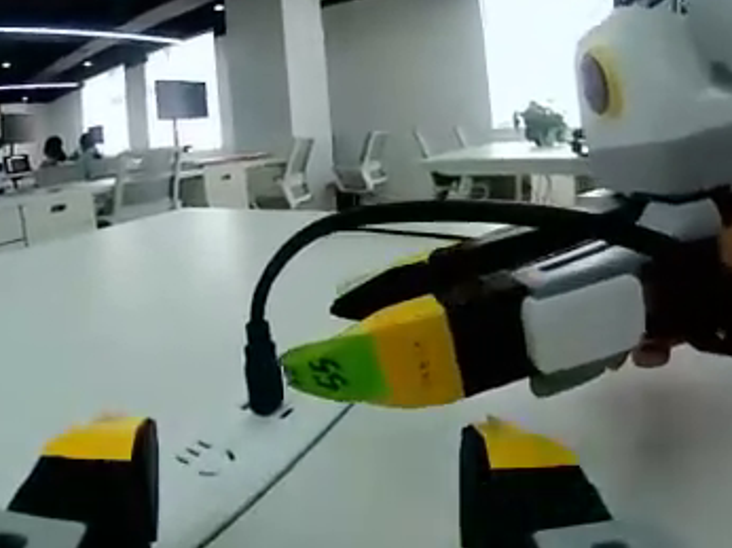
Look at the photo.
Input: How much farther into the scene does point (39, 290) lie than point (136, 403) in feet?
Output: 0.6
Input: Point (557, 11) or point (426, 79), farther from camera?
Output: point (426, 79)
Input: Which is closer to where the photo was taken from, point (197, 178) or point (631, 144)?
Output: point (631, 144)
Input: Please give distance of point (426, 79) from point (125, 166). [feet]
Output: 11.6
